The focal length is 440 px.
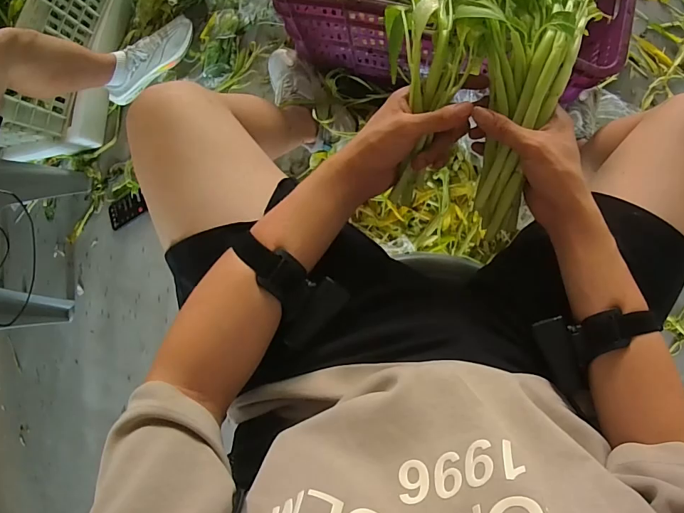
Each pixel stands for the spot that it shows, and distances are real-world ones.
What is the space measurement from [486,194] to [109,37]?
1.222 metres

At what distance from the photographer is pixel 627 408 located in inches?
11.78

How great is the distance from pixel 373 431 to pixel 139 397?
185 mm

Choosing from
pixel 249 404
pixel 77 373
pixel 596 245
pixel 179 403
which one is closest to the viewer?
pixel 179 403

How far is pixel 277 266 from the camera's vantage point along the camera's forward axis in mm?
367

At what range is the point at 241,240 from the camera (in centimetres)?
39.1

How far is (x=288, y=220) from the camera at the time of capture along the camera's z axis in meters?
0.377

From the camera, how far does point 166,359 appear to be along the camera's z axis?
33.4 cm

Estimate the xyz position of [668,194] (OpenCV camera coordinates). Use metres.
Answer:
(0.318, -0.076, 0.347)

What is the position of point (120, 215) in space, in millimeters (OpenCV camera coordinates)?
(-598, -125, 1056)

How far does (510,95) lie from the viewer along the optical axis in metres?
0.374

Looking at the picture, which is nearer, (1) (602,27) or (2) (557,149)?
(2) (557,149)

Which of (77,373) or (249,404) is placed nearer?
(249,404)

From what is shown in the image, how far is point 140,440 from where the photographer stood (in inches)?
10.74

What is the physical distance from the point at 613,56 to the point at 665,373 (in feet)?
1.753

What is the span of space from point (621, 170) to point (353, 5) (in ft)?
1.547

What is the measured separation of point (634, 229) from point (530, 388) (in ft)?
0.651

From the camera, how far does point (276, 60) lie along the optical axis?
904mm

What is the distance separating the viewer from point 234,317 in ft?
1.120

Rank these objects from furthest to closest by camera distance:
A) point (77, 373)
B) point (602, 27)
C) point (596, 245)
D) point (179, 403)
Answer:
point (77, 373), point (602, 27), point (596, 245), point (179, 403)

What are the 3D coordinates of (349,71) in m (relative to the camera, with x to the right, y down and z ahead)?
(-0.006, -0.396, 0.883)

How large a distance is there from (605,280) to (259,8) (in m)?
1.024
